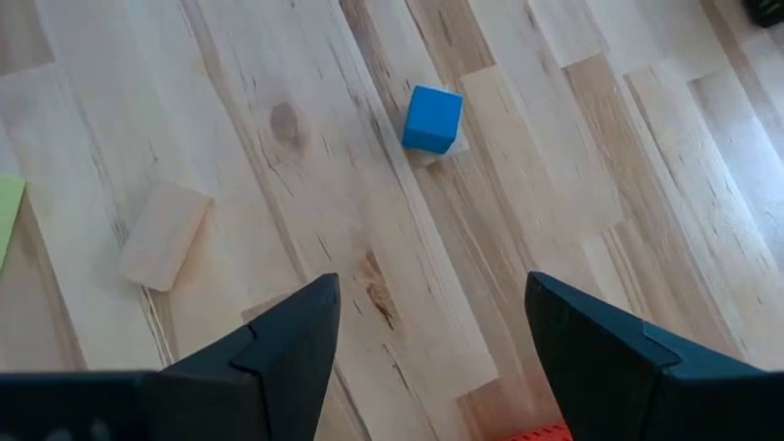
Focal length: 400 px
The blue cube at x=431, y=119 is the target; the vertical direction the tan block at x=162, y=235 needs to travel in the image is up.
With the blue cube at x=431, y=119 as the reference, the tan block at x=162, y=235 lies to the left in the picture.
